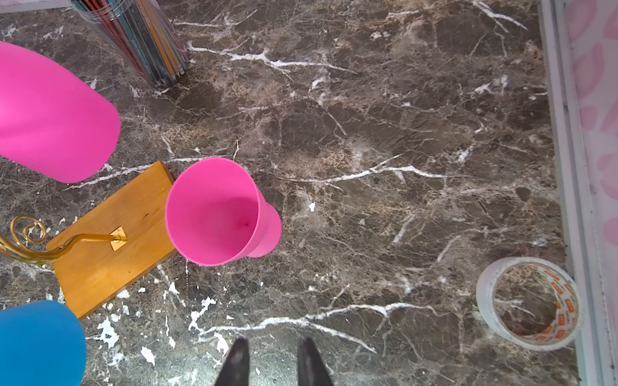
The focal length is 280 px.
Prompt: how far is the spot at <105, 102> from the spot at <236, 354> in real life
Roughly is fine.
Response: Best guess: 246mm.

Prompt: The spot at <548, 126>: less than 700mm from camera? Answer yes or no.
Response: yes

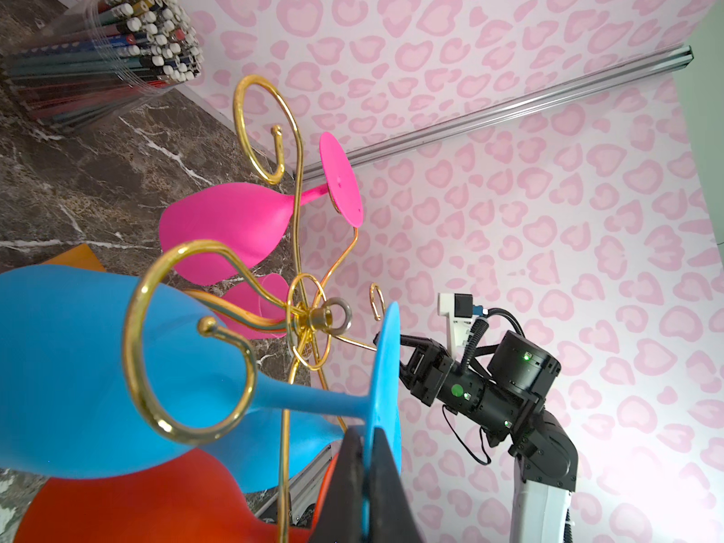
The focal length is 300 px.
Prompt: how far is the spot at <388, 118> from the spot at <702, 507> in real life
Roughly is fine.
Response: Best guess: 1017mm.

Prompt: The spot at <165, 504>: less than 100mm from camera? Answer yes or no.
Response: no

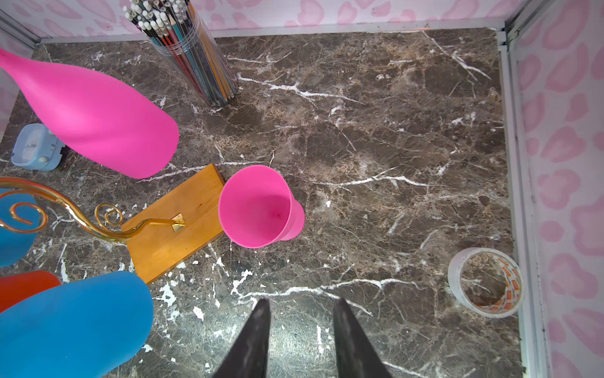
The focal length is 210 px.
Prompt: how far is the spot at <172, 14> from the spot at <249, 328> in real life
Roughly is fine.
Response: Best guess: 368mm.

Prompt: The spot at <64, 16>: less than 1000mm from camera? Answer yes or no.
Response: yes

